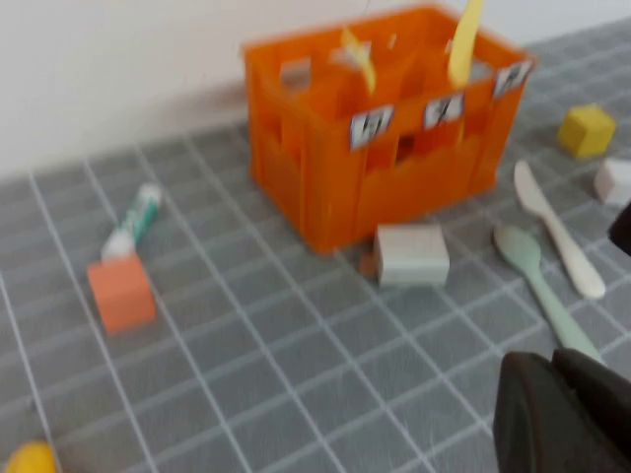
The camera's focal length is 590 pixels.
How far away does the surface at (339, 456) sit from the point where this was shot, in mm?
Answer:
378mm
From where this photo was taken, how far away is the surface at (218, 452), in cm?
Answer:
37.8cm
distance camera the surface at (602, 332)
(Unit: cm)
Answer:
45.2cm
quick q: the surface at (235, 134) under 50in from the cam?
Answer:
yes
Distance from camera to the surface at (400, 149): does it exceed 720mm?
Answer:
no
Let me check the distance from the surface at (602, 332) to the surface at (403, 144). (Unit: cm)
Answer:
22.1cm
